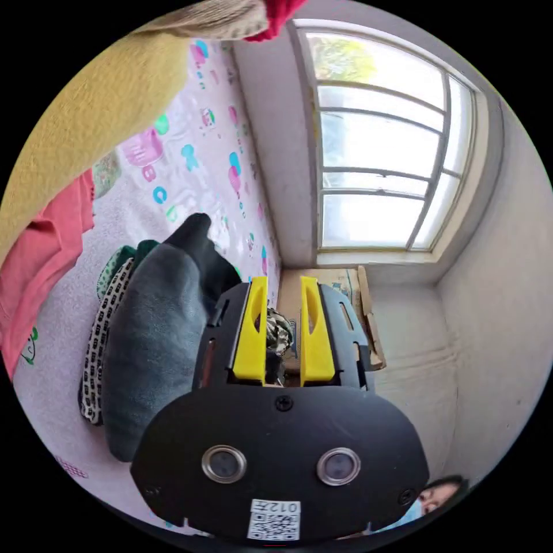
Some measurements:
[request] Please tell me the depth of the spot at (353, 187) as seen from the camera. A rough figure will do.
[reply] 145 cm
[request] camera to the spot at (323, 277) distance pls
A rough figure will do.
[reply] 195 cm
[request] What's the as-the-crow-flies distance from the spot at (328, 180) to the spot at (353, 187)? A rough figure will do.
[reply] 29 cm
